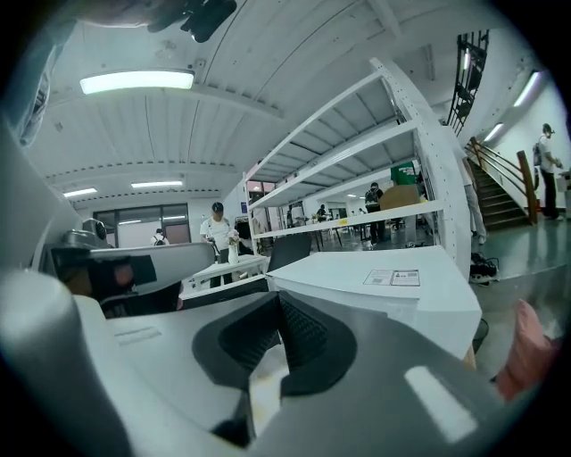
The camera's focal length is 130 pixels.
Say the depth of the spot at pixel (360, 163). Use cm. 93.1 cm
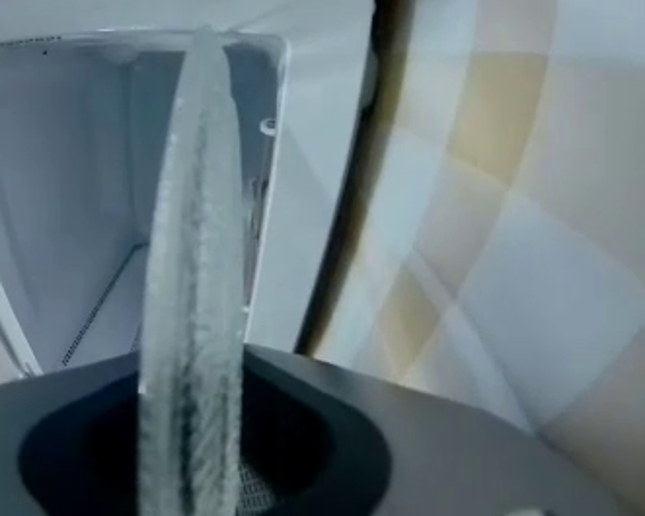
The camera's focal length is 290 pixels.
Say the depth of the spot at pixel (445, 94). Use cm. 9.0 cm
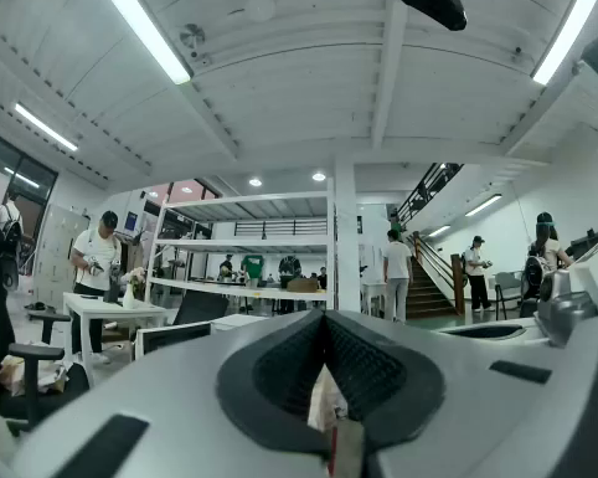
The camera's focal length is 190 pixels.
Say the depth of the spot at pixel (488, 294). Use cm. 254.0 cm
